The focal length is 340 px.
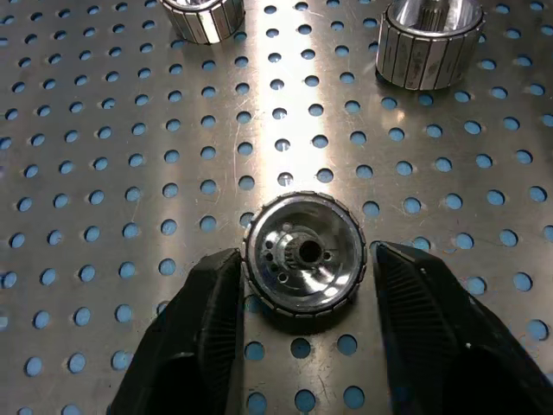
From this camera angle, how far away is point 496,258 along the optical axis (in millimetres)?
109

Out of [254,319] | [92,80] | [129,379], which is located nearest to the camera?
[129,379]

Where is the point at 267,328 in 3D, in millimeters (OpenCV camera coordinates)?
(-3, 37, 107)

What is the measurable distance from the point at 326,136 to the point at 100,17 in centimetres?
13.0

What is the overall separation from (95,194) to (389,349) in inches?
4.68

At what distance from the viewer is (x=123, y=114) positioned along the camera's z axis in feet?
0.464

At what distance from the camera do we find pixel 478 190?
0.384ft

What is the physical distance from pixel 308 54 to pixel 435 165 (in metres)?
0.072

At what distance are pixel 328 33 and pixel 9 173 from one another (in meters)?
0.147

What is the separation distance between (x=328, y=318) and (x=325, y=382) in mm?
18

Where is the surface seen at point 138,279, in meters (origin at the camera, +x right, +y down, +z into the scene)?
(-0.048, 0.024, 0.117)

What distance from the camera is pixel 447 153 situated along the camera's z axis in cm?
12.3

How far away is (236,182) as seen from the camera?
127 mm

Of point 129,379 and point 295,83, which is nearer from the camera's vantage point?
point 129,379

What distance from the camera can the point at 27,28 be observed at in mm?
167

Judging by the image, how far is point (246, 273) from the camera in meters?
0.100

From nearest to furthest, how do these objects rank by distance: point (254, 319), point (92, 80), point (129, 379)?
point (129, 379), point (254, 319), point (92, 80)

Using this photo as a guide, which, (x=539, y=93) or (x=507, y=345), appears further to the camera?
(x=539, y=93)

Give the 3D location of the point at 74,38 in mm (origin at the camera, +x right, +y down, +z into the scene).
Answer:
(-98, -83, 162)

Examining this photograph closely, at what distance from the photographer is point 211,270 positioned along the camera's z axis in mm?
91

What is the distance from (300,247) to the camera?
101mm

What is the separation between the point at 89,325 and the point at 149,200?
0.047 m

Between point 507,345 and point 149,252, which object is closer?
point 507,345
